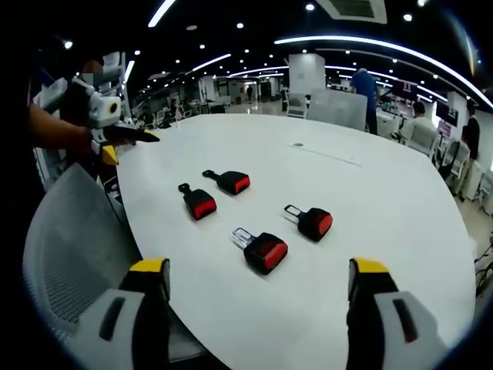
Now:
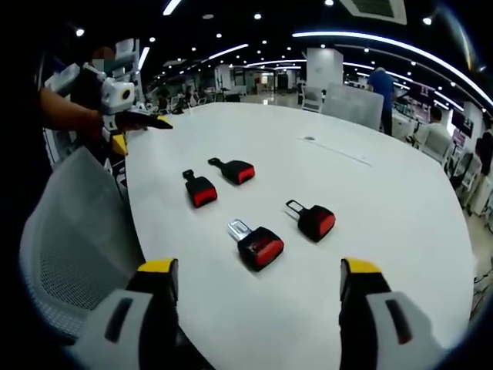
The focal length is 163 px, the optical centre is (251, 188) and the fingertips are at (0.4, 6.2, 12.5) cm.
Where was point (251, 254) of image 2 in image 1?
[258, 259]
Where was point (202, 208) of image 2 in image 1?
[203, 220]
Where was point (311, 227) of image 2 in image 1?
[311, 229]
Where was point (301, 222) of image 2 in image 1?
[301, 225]
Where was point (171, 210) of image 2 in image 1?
[171, 224]
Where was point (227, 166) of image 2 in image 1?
[223, 178]
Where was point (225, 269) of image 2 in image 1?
[232, 275]
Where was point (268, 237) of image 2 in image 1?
[272, 241]
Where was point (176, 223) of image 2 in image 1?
[178, 236]
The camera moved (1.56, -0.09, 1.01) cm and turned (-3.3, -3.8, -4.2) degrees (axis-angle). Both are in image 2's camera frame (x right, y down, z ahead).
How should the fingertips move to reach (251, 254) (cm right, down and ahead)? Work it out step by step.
Match in image 1: (258, 259)
Lens distortion: small
Without the rotation = (258, 259) rotated by (3.3, 3.8, 4.2) degrees = (264, 249)
Disparity in x = 264 − 251 = 13 px
Pixels from centre = 264 − 251 = 13 px
Depth = (focal length × move right − pixels from centre × move ahead) / disparity = (163 × 1.56 − 13 × 1.01) / 13 = (254.28 − 13.13) / 13 = 241.15 / 13 = 18.6 cm
Right of the camera ≈ 0.0 cm
Down from the camera ≈ 7.9 cm
From the fingertips = (right, down, depth) − fingertips = (0.0, 7.9, 18.6) − (0.4, 6.2, 12.5) = (-0.4, 1.7, 6.1) cm
If I closed now, would that point be between the fingertips? no
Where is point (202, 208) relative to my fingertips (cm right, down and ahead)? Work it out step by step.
Match in image 1: (203, 220)
Lens distortion: too large to triangulate
Depth by eye ≈ 28.9 cm
Right of the camera ≈ -8.9 cm
Down from the camera ≈ 3.6 cm
From the fingertips = (right, down, depth) − fingertips = (-8.9, 3.6, 28.9) − (0.4, 6.2, 12.5) = (-9.3, -2.6, 16.4) cm
If I closed now, would that point be between the fingertips? no
